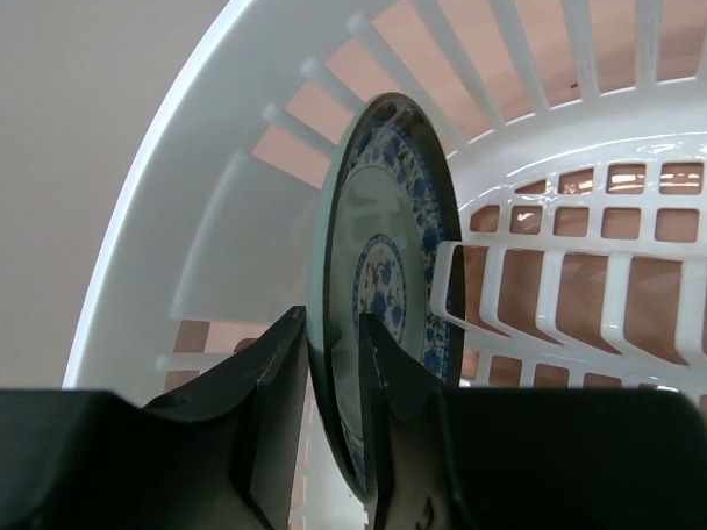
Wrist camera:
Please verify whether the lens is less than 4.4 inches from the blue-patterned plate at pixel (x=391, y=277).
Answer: No
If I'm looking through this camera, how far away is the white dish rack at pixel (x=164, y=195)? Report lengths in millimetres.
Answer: 165
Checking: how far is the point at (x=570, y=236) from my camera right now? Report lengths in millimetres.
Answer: 228
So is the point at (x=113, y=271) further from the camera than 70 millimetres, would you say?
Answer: Yes
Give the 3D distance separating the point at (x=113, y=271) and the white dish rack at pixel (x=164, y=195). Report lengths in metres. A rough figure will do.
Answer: 0.03
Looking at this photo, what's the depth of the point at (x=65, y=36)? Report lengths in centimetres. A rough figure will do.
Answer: 28
